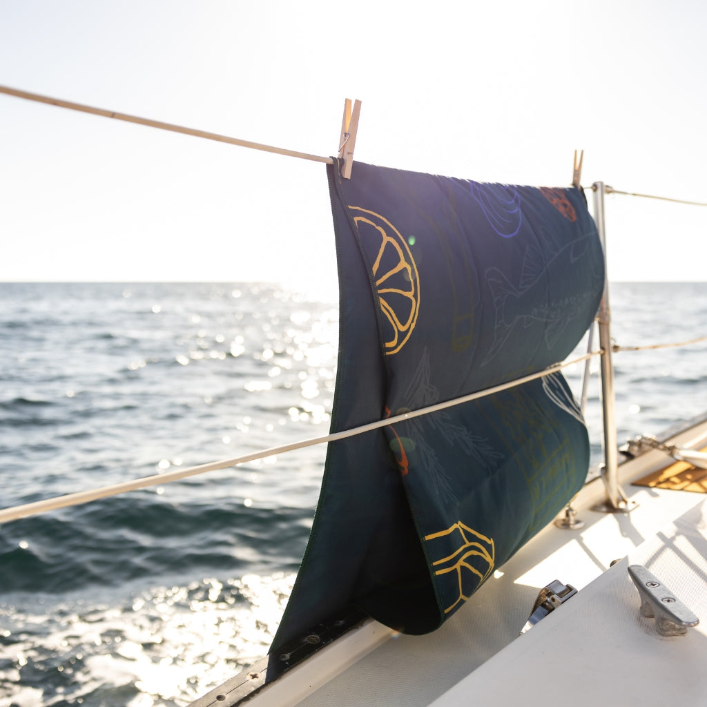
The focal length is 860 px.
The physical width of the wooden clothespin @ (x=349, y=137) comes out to 1.4 cm.
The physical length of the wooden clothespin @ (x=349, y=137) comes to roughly 7.9 cm.
